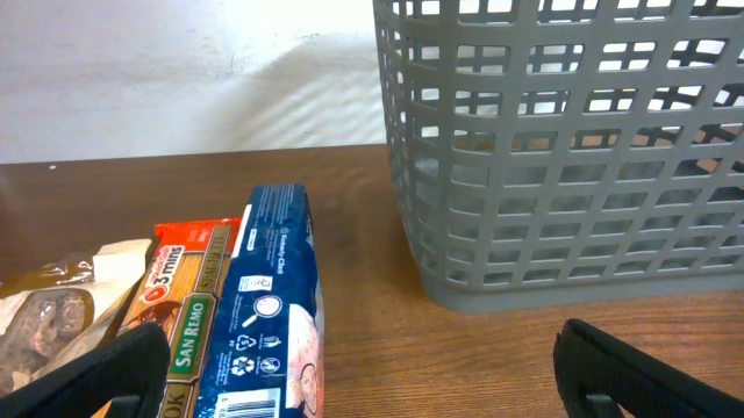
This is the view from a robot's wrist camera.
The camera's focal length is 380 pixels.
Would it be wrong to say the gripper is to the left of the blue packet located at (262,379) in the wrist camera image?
Yes
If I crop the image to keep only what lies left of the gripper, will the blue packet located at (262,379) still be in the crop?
Yes
